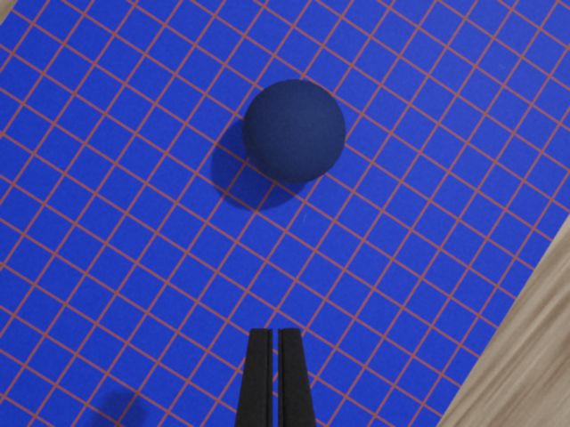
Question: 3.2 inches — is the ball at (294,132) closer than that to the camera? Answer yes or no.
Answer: no

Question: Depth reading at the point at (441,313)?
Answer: around 8.5 inches

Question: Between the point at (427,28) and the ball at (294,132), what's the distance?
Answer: around 3.5 inches

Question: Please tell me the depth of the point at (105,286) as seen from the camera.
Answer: around 8.2 inches

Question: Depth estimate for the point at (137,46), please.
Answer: around 8.3 inches

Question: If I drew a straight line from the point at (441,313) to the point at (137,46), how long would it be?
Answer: around 6.8 inches

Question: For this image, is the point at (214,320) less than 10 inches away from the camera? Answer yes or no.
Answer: yes

